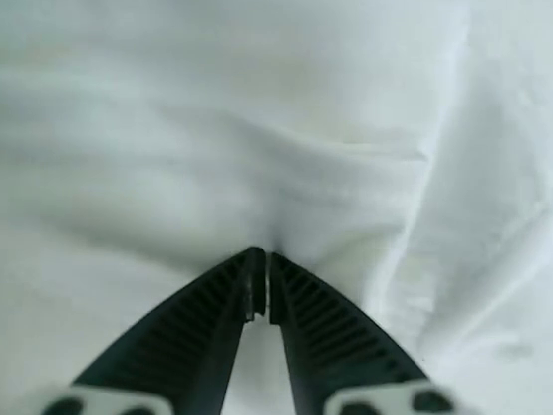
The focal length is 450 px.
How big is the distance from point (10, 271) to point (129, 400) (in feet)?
0.332

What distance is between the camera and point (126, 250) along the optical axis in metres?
0.144

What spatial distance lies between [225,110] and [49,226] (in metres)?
0.068

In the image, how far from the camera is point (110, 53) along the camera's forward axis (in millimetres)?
119

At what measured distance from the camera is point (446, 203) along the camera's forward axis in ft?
0.413

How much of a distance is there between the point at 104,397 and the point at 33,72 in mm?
89

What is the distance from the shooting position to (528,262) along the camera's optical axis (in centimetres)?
12.6

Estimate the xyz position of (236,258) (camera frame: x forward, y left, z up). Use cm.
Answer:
(12.9, 1.1, -1.5)

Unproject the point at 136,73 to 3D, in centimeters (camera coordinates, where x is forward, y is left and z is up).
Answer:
(12.1, 3.7, 3.6)

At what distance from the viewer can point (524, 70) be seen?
4.29 inches

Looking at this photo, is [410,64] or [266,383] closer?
[410,64]

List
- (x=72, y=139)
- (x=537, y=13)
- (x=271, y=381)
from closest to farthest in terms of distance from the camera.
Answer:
(x=537, y=13), (x=72, y=139), (x=271, y=381)

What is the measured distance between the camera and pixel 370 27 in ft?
0.359

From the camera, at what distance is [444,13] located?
0.351ft

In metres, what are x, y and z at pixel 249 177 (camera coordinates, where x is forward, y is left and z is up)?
(0.130, 0.008, 0.009)

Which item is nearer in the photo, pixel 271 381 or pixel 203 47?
pixel 203 47

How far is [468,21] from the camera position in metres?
0.107

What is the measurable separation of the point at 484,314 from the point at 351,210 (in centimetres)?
5.4

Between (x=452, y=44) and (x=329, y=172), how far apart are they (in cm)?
4.5

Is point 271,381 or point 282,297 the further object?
point 271,381

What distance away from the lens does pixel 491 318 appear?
139 mm

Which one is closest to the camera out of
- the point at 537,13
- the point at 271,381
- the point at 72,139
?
the point at 537,13

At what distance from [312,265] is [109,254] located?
0.213 feet
